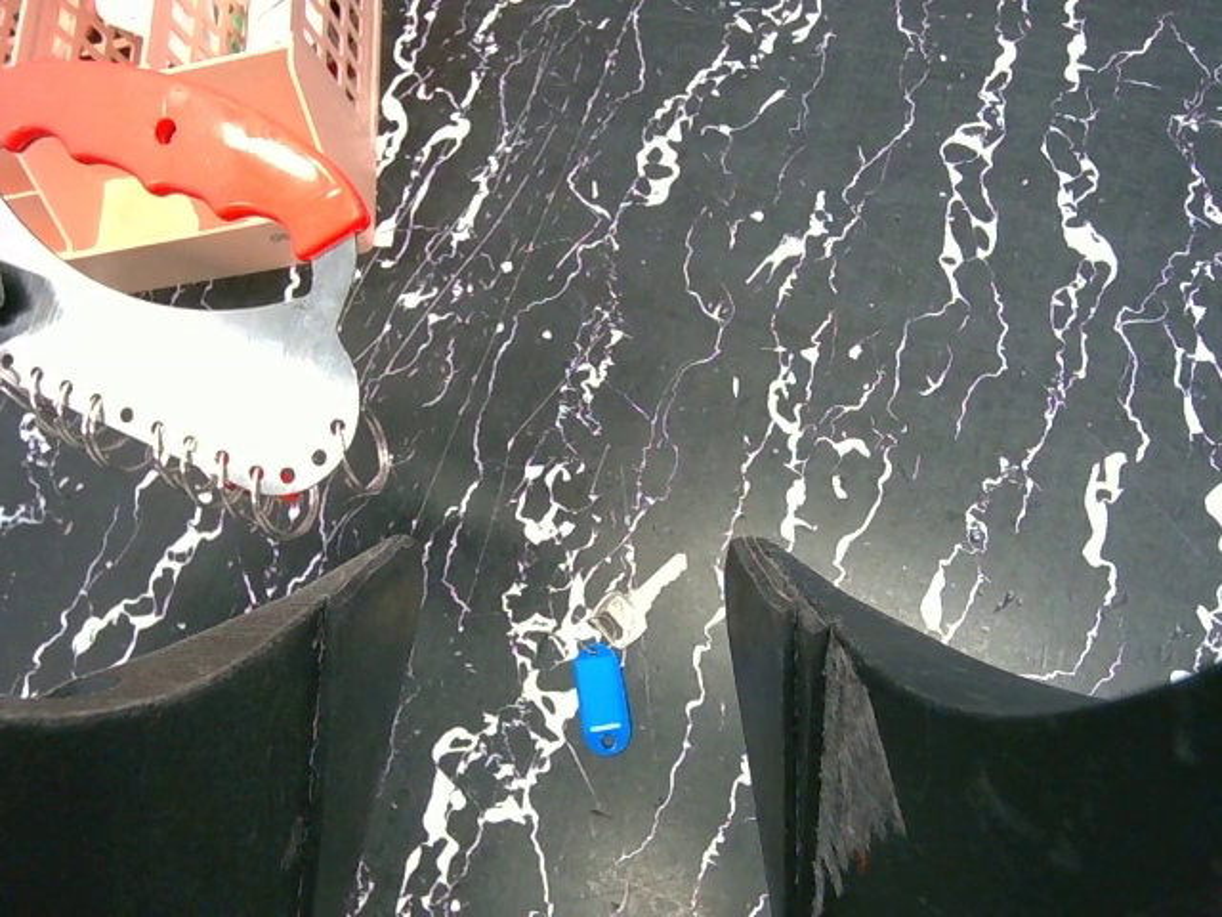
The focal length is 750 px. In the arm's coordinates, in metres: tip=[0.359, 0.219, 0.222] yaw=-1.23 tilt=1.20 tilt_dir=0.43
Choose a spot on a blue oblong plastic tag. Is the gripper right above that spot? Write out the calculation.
Blue oblong plastic tag: at (604, 715)
Where the gripper would land: (683, 636)
Offset right in the picture ≈ -0.035 m
Offset up in the picture ≈ -0.034 m
Picture right, in the arm's axes = (cos(yaw), sin(yaw)) = (cos(-1.23), sin(-1.23)) = (0.334, -0.942)
Picture up, in the arm's axes = (-sin(yaw), cos(yaw)) = (0.942, 0.334)
Move = offset right · picture right + offset up · picture up = -0.035 · (0.334, -0.942) + (-0.034) · (0.942, 0.334) = (-0.044, 0.022) m
New position = tip + move = (0.359, 0.219) + (-0.044, 0.022) = (0.315, 0.241) m
Distance to move = √((-0.044)² + 0.022²) = 0.049 m
Lined up (within 0.02 m)? 0.049 ≥ 0.02, so no
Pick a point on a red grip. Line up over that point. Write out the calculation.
Red grip: at (180, 134)
Where the gripper would land: (683, 636)
Offset right in the picture ≈ -0.097 m
Offset up in the picture ≈ 0.104 m
Picture right, in the arm's axes = (cos(yaw), sin(yaw)) = (cos(-1.23), sin(-1.23)) = (0.334, -0.942)
Picture up, in the arm's axes = (-sin(yaw), cos(yaw)) = (0.942, 0.334)
Move = offset right · picture right + offset up · picture up = -0.097 · (0.334, -0.942) + 0.104 · (0.942, 0.334) = (0.066, 0.126) m
New position = tip + move = (0.359, 0.219) + (0.066, 0.126) = (0.425, 0.345) m
Distance to move = √(0.066² + 0.126²) = 0.142 m
Lined up before moving (within 0.02 m)? 0.142 ≥ 0.02, so no
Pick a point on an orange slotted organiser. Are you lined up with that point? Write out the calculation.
Orange slotted organiser: at (294, 58)
Where the gripper would land: (683, 636)
Offset right in the picture ≈ -0.169 m
Offset up in the picture ≈ 0.270 m
Picture right, in the arm's axes = (cos(yaw), sin(yaw)) = (cos(-1.23), sin(-1.23)) = (0.334, -0.942)
Picture up, in the arm's axes = (-sin(yaw), cos(yaw)) = (0.942, 0.334)
Move = offset right · picture right + offset up · picture up = -0.169 · (0.334, -0.942) + 0.270 · (0.942, 0.334) = (0.198, 0.249) m
New position = tip + move = (0.359, 0.219) + (0.198, 0.249) = (0.557, 0.468) m
Distance to move = √(0.198² + 0.249²) = 0.318 m
Lined up (within 0.02 m)? 0.318 ≥ 0.02, so no
